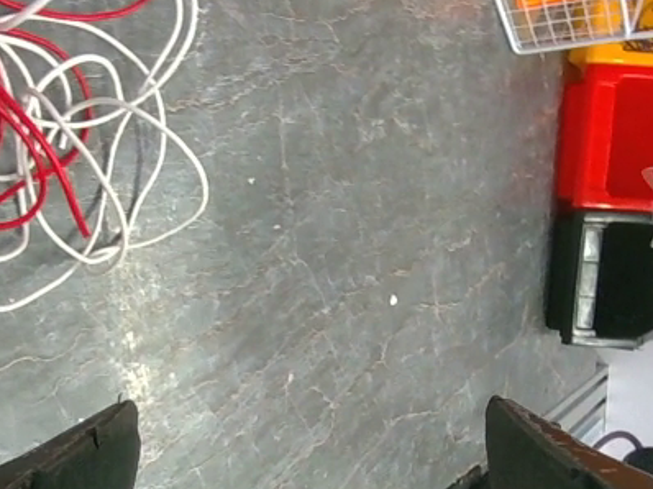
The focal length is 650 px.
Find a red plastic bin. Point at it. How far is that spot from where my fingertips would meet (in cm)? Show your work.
Where the fingertips would meet: pixel (308, 412), depth ~ 14.9 cm
Red plastic bin: pixel (627, 114), depth ~ 63.1 cm
Ahead = object depth - fingertip depth = 63.1 - 14.9 = 48.2 cm
Right of the fingertips ~ 30.8 cm
Down from the fingertips ~ -23.1 cm
Straight-line distance = sqrt(ahead**2 + right**2 + down**2) = sqrt(48.2**2 + 30.8**2 + (-23.1)**2) = 61.7 cm
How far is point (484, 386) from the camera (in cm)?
50.7
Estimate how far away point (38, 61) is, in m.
0.199
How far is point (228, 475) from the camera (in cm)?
28.8
